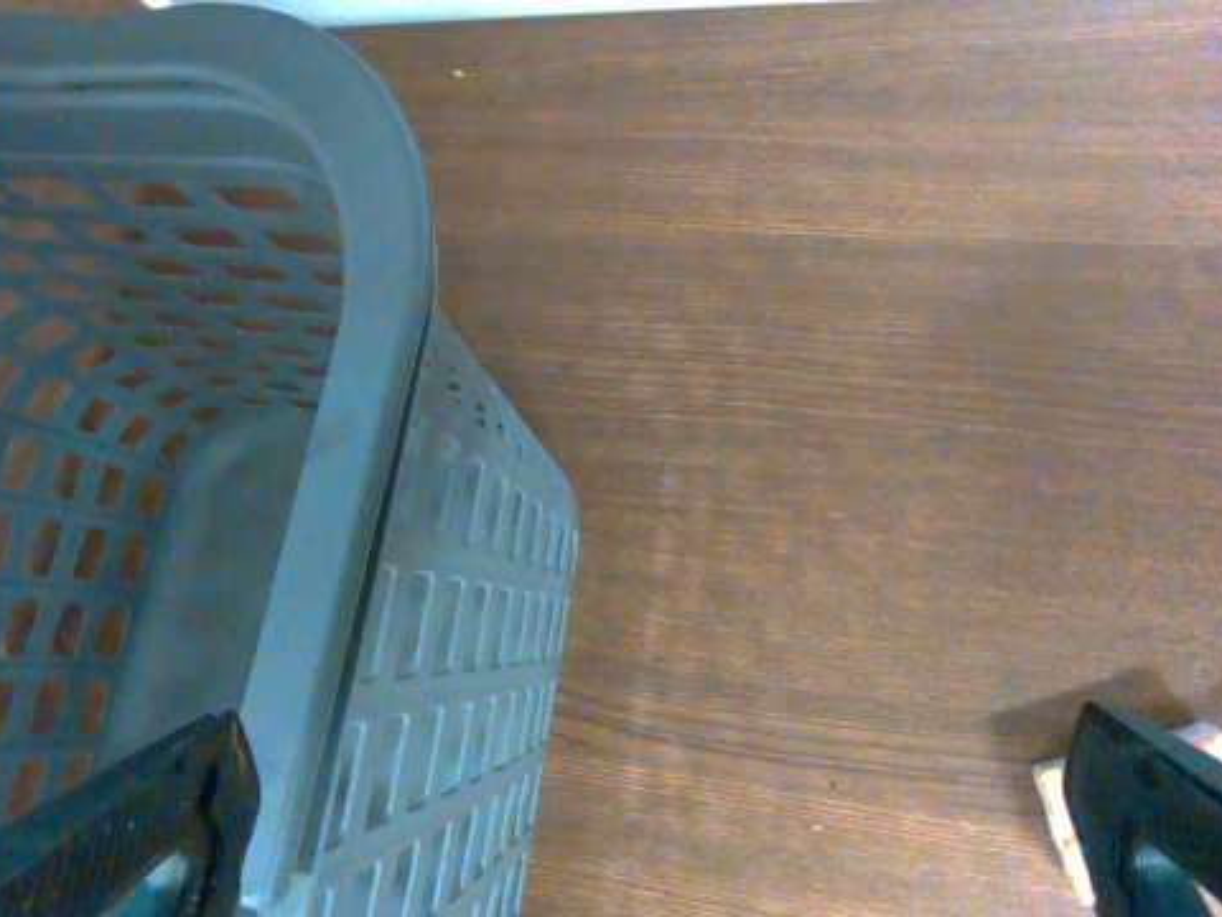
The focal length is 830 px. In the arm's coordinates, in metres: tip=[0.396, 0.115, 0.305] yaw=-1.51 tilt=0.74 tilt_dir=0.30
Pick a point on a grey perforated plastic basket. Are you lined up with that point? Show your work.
Grey perforated plastic basket: pixel (215, 500)
Going straight down, the gripper lands at: (804, 696)
Offset right in the image ≈ -0.317 m
Offset up in the image ≈ 0.099 m
Image right, in the arm's axes = (cos(yaw), sin(yaw)) = (cos(-1.51), sin(-1.51)) = (0.061, -0.998)
Image up, in the arm's axes = (-sin(yaw), cos(yaw)) = (0.998, 0.061)
Move = offset right × image right + offset up × image up = -0.317 × (0.061, -0.998) + 0.099 × (0.998, 0.061) = (0.079, 0.322) m
New position = tip + move = (0.396, 0.115) + (0.079, 0.322) = (0.475, 0.437) m
Length of the move = √(0.079² + 0.322²) = 0.332 m
Lined up (within 0.02 m)? 0.332 ≥ 0.02, so no
